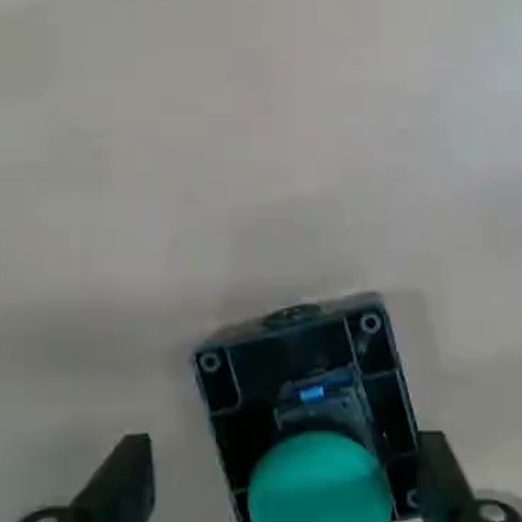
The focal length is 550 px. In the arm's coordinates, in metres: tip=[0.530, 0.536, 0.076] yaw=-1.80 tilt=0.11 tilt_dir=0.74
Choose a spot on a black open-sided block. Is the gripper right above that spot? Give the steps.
Black open-sided block: pixel (263, 368)
Going straight down, the gripper lands at: (293, 433)
Gap right in the image: about -0.016 m
Gap up in the image: about 0.011 m
Image right, in the arm's axes = (cos(yaw), sin(yaw)) = (cos(-1.80), sin(-1.80)) = (-0.227, -0.974)
Image up, in the arm's axes = (-sin(yaw), cos(yaw)) = (0.974, -0.227)
Move = gap right * image right + gap up * image up = -0.016 * (-0.227, -0.974) + 0.011 * (0.974, -0.227) = (0.014, 0.013) m
Target = tip + move = (0.530, 0.536) + (0.014, 0.013) = (0.544, 0.549) m
Length of the move = sqrt(0.014^2 + 0.013^2) = 0.019 m
Lined up (within 0.02 m)? 0.019 < 0.02, so yes
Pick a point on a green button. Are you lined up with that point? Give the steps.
Green button: pixel (319, 493)
Going straight down, the gripper lands at: (293, 433)
Gap right in the image: about 0.009 m
Gap up in the image: about -0.014 m
Image right, in the arm's axes = (cos(yaw), sin(yaw)) = (cos(-1.80), sin(-1.80)) = (-0.227, -0.974)
Image up, in the arm's axes = (-sin(yaw), cos(yaw)) = (0.974, -0.227)
Move = gap right * image right + gap up * image up = 0.009 * (-0.227, -0.974) + (-0.014) * (0.974, -0.227) = (-0.016, -0.006) m
Target = tip + move = (0.530, 0.536) + (-0.016, -0.006) = (0.514, 0.530) m
Length of the move = sqrt((-0.016)^2 + (-0.006)^2) = 0.017 m
Lined up (within 0.02 m)? 0.017 < 0.02, so yes
